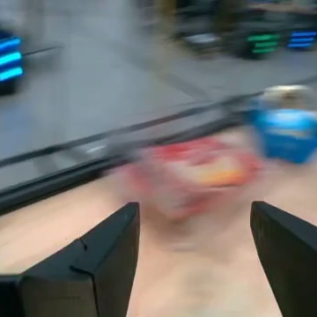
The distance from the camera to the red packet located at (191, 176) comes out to 36.1 cm.
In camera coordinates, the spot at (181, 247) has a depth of 31.7 cm.
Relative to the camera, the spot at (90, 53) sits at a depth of 327.2 cm.
